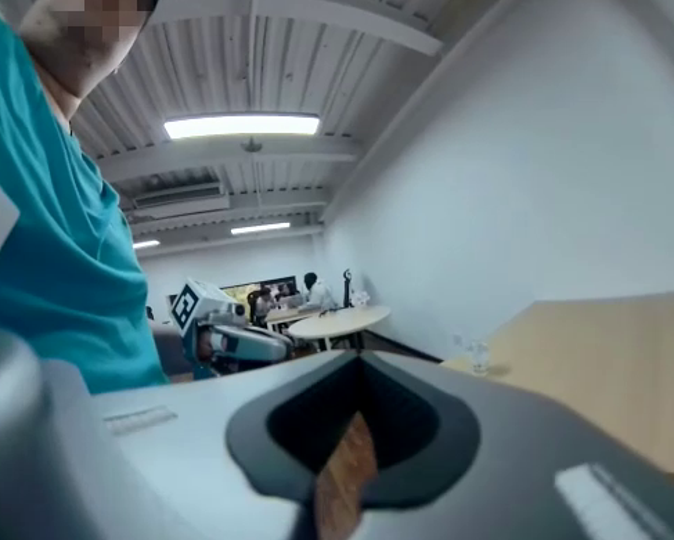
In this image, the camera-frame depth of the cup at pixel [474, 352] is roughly 0.57 meters.
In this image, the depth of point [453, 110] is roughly 1.14 meters.
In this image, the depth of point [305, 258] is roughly 5.11 meters.
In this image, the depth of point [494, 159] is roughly 1.00 meters.
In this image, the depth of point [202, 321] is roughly 0.25 meters.
